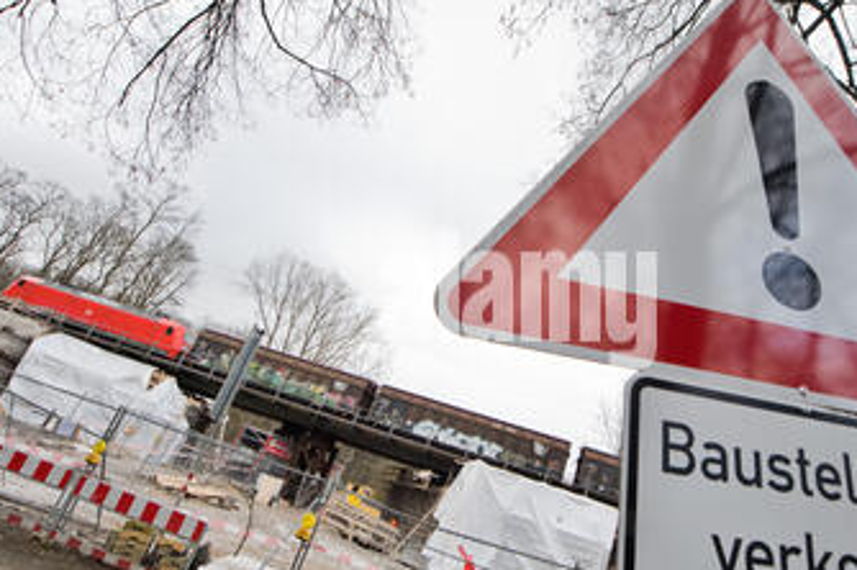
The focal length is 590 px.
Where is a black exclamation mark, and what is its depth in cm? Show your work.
Pixel: (781, 193)
Edges: (765, 83), (796, 309)
Size in pixels = √((796 − 765)² + (309 − 83)²) = 228 px
Actual size ≈ 38.1 cm
Distance from the camera = focal length × actual size ÷ size in pixels = 590 × 38.1 ÷ 228 = 98.6 cm
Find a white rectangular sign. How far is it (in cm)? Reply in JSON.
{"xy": [799, 525], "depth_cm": 92.7}
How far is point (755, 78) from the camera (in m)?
1.01
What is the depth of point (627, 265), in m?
0.96
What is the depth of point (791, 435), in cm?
94.0
